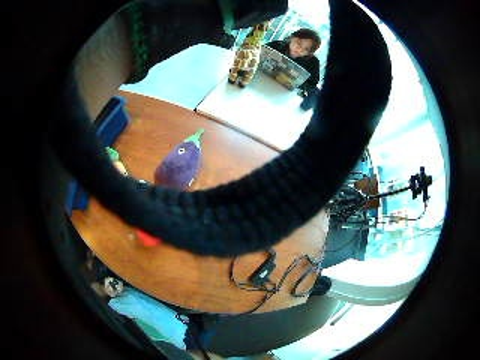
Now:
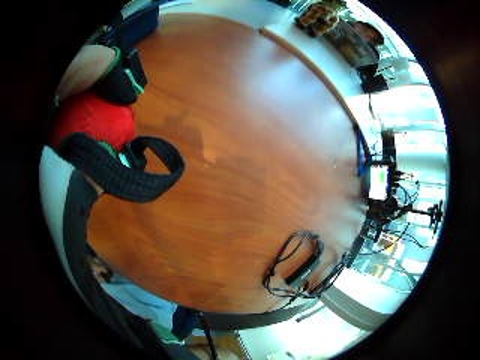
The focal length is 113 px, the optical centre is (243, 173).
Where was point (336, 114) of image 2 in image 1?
[258, 153]
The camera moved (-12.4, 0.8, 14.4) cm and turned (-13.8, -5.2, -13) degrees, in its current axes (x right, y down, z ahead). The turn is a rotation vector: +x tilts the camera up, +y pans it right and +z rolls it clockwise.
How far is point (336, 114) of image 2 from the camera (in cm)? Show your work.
Same point in image 1: (258, 153)
Lens distortion: too large to triangulate
Depth by eye ≈ 21.1 cm
